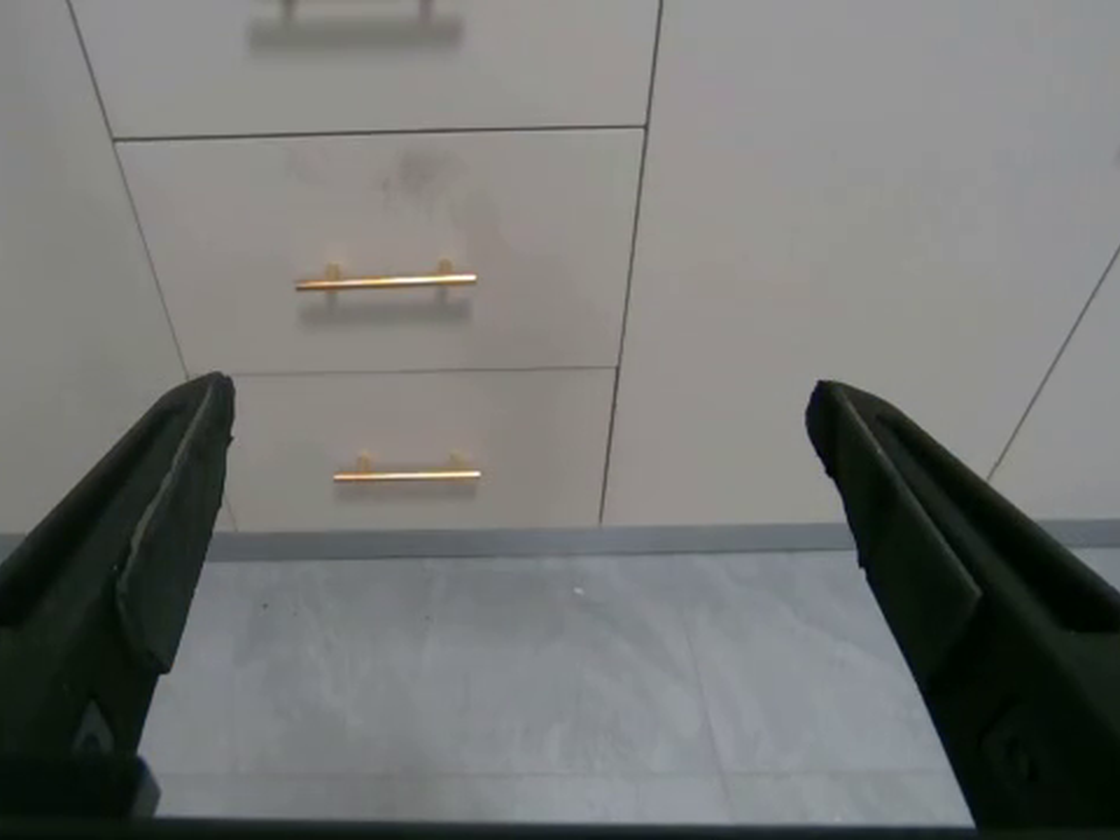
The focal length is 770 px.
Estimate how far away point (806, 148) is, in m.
0.570
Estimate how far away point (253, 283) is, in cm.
63.7
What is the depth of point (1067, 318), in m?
0.679
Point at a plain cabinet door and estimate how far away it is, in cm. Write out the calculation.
Position in the image: (848, 257)
Edge pixels: (638, 262), (1107, 262)
Size in pixels = 1107 - 638 = 469 px
Actual size: about 40.3 cm
Depth = focal length * actual size / size in pixels = 770 * 40.3 / 469 = 66.2 cm
